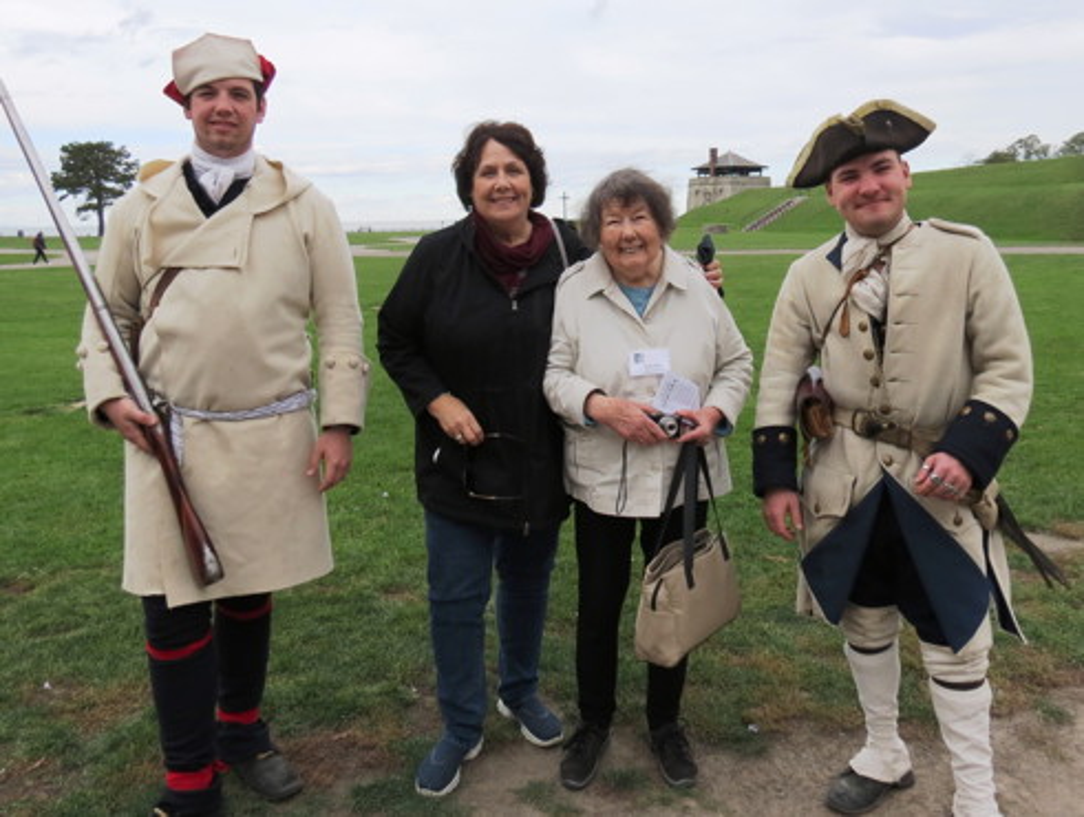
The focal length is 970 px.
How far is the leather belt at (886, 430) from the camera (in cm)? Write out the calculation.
Edges: (833, 413), (934, 446)
Actual size ≈ 32.6 cm
Size in the image = √((934 - 833)² + (446 - 413)²) = 106 px
Distance = focal length × actual size / size in the image = 970 × 32.6 / 106 = 298.3 cm
